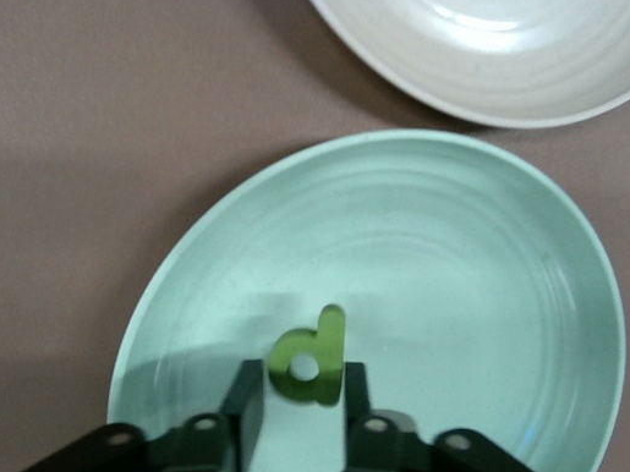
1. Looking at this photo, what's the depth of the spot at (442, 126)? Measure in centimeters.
18.5 cm
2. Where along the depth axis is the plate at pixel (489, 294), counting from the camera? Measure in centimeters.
18.9 cm
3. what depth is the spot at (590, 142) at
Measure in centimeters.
19.9 cm
